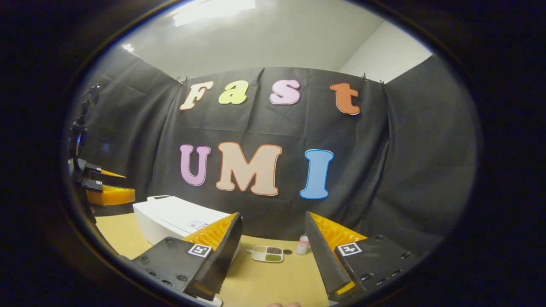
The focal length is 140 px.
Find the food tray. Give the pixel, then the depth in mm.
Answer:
[267, 254], 519 mm

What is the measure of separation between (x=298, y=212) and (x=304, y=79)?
911 mm

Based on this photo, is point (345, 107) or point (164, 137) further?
point (164, 137)

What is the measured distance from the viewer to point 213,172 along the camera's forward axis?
0.747m

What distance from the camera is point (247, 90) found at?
769 millimetres

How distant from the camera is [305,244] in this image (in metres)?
0.532

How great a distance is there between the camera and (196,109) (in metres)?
0.803

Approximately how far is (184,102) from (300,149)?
97.9 centimetres

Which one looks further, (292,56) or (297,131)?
(292,56)

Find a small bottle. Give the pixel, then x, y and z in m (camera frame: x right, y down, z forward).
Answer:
(303, 245), at (0.148, 0.506, 0.533)

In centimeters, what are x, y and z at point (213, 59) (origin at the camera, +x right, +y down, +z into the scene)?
(-84.3, -152.9, 128.6)

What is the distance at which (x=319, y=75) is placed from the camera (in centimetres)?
70.5

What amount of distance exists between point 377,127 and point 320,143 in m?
0.387

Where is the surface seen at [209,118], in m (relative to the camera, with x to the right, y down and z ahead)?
(-0.415, -0.279, 0.778)

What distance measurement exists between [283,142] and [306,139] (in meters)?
0.125

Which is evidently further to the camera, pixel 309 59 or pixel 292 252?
pixel 309 59

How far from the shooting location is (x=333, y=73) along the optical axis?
687 millimetres

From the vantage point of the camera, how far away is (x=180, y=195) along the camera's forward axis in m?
0.747

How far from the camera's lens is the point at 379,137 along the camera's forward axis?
0.615 metres
